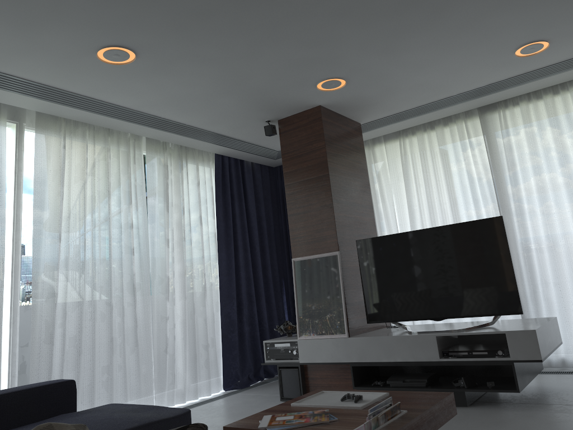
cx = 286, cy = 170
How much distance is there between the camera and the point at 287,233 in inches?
250

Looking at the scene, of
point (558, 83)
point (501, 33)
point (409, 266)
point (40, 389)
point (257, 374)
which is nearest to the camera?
point (40, 389)

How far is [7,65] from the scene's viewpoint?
3.29m

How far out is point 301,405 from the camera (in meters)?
2.47

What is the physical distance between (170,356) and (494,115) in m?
3.99

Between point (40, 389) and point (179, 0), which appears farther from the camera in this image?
point (40, 389)

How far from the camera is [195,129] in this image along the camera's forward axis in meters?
4.83

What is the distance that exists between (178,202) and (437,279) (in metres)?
2.69

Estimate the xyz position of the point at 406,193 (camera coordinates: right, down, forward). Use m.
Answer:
(1.33, 0.25, 5.48)

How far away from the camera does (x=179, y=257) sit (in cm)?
499

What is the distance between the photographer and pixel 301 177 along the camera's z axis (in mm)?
4580

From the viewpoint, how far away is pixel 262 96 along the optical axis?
422cm

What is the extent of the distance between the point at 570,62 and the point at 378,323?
281cm

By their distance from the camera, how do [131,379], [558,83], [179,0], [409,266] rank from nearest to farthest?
[179,0], [409,266], [131,379], [558,83]

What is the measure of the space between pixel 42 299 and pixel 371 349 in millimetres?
2592

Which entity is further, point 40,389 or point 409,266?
point 409,266

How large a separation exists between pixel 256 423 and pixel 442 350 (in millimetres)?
1904

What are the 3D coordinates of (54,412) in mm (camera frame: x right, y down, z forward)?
(-1457, 1520, 3105)

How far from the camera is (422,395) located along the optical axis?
95.9 inches

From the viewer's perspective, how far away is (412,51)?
3.70 metres

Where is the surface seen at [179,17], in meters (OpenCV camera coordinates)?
(-0.64, -0.92, 2.95)

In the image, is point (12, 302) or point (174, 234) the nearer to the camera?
point (12, 302)

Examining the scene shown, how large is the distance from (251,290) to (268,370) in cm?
92
